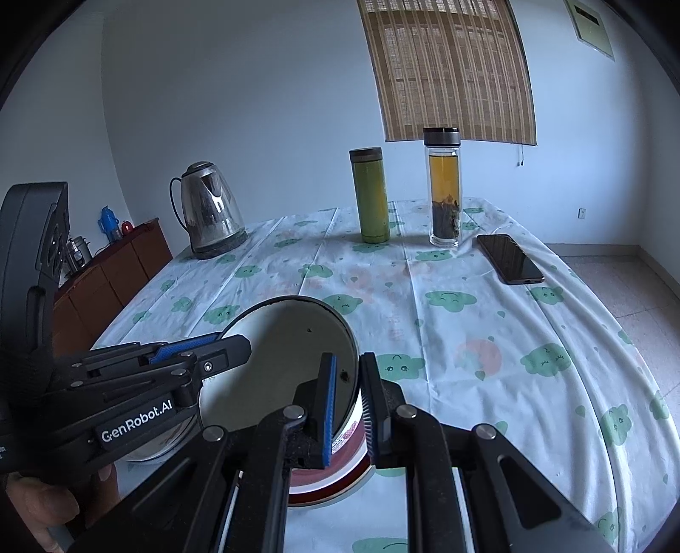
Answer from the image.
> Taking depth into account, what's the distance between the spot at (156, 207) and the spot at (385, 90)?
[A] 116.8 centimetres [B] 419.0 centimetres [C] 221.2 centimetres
[C]
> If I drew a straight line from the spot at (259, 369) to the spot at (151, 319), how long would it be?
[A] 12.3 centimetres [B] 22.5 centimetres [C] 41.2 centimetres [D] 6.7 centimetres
[C]
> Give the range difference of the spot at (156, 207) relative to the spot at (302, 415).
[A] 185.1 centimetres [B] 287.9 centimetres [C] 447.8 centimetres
[A]
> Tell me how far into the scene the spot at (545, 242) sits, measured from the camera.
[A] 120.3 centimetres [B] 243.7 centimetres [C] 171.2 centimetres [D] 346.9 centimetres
[C]
